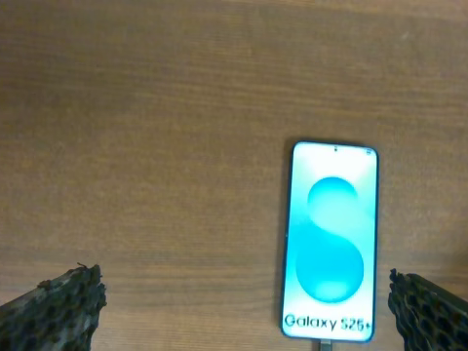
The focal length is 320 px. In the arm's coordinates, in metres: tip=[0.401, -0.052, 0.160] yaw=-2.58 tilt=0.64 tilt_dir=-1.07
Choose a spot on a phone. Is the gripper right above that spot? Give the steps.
Phone: at (329, 276)
Going straight down, the gripper lands at: (241, 253)
Offset right in the picture ~ 0.071 m
Offset up in the picture ~ -0.017 m
Picture right, in the arm's axes = (cos(yaw), sin(yaw)) = (cos(-2.58), sin(-2.58)) = (-0.846, -0.533)
Picture up, in the arm's axes = (-sin(yaw), cos(yaw)) = (0.533, -0.846)
Move = offset right * picture right + offset up * picture up = 0.071 * (-0.846, -0.533) + (-0.017) * (0.533, -0.846) = (-0.069, -0.023) m
New position = tip + move = (0.401, -0.052) + (-0.069, -0.023) = (0.332, -0.075) m
Distance to move = sqrt((-0.069)**2 + (-0.023)**2) = 0.073 m
Lined up (within 0.02 m)? 0.073 >= 0.02, so no
